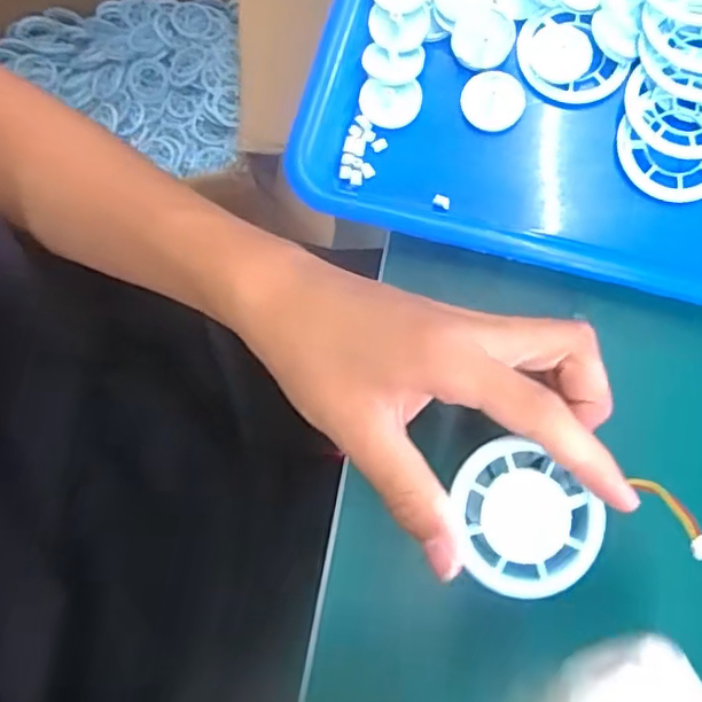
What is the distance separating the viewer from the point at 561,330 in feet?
0.89

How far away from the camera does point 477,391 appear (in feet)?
0.84

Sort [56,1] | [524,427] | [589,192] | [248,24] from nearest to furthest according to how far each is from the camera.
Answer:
1. [524,427]
2. [589,192]
3. [248,24]
4. [56,1]

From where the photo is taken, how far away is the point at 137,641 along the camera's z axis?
43.6cm

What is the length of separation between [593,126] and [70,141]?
0.27 m

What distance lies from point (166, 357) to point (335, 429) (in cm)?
21.1

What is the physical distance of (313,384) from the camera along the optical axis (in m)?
0.28

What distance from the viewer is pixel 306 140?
324mm

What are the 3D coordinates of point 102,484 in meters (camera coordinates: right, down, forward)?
(-0.135, 0.071, 0.432)

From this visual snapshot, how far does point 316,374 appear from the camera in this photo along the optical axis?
0.28m

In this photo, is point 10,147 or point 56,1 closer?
point 10,147

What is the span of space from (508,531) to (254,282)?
0.14 metres

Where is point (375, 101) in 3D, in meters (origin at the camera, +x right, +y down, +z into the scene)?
(0.012, -0.126, 0.334)

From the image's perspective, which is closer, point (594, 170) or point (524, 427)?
point (524, 427)

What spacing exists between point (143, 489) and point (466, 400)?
25.5 cm

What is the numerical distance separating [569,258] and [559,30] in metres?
0.12

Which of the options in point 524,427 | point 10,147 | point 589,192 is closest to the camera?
point 524,427

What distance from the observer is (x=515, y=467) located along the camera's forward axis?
0.27 m

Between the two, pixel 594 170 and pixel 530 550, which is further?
pixel 594 170

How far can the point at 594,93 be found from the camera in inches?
12.59

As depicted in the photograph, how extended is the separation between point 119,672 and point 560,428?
0.30 m

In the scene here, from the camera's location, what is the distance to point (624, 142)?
0.31m

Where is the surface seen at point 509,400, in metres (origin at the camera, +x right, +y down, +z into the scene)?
(0.059, 0.018, 0.253)
